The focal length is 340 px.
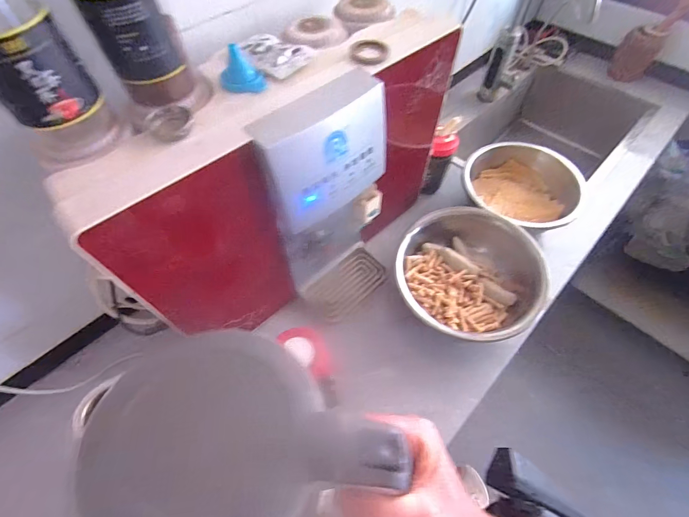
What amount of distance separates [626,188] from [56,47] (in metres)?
1.172

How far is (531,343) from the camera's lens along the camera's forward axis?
161.3 cm

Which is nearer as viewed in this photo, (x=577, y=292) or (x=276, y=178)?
(x=276, y=178)

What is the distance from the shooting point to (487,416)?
164.0 centimetres

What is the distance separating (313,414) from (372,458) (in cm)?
4.2

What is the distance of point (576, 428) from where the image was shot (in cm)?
165.1

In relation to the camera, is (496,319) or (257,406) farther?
(496,319)

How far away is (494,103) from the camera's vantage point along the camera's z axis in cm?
110.6

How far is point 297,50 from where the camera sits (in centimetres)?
45.1

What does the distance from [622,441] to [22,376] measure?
2.251m

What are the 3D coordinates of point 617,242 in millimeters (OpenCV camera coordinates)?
(1045, -63, 1289)

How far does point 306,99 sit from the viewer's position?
399mm

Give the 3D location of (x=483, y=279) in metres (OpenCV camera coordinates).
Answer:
(0.283, 0.042, 0.685)

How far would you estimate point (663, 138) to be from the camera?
1.044 meters

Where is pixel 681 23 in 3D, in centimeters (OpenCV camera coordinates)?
(118.8, -83.0, 118.9)

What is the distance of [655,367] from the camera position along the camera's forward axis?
1488mm

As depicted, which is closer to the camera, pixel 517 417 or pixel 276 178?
pixel 276 178

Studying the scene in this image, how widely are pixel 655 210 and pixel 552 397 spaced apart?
3.128 feet

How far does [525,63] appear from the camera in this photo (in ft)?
4.198

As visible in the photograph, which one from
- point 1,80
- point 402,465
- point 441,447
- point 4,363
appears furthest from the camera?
point 4,363

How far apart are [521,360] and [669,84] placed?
1203mm

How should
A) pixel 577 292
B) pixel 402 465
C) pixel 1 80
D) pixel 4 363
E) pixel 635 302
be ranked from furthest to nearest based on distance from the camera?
pixel 577 292
pixel 635 302
pixel 4 363
pixel 1 80
pixel 402 465

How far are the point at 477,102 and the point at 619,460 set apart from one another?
70.46 inches
